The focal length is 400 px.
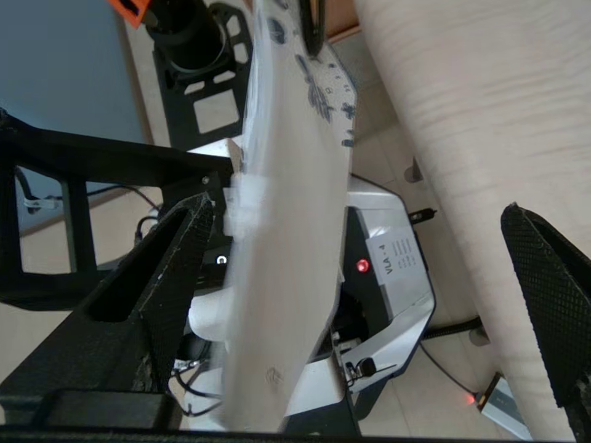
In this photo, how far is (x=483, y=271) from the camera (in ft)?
0.968

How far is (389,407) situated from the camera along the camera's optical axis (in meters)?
0.955

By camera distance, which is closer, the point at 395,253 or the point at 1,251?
the point at 1,251

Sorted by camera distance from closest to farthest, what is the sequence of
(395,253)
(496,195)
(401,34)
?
(496,195), (401,34), (395,253)

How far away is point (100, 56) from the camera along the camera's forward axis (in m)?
1.156

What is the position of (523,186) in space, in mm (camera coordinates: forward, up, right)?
(303, 28, 182)

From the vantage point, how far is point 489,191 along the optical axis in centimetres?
31.1

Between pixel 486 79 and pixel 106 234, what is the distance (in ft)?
4.163

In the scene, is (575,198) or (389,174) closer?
(575,198)

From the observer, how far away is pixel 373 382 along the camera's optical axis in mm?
690

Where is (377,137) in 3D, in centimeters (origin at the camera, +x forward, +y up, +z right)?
(112.4, 24.1, 23.4)

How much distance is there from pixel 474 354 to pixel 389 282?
13.18 inches

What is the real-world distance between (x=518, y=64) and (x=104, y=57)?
117.2cm

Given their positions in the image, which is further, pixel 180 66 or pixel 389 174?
pixel 389 174

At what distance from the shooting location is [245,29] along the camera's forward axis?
591 mm

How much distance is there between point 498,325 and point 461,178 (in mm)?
120

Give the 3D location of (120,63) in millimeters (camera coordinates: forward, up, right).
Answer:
(1247, 484, -530)

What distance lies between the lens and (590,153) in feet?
0.960

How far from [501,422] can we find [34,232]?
61.10 inches

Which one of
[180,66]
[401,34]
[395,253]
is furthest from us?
[395,253]

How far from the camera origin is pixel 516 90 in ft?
1.054

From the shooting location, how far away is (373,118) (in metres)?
1.137

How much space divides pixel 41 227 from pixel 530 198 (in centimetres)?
156.5
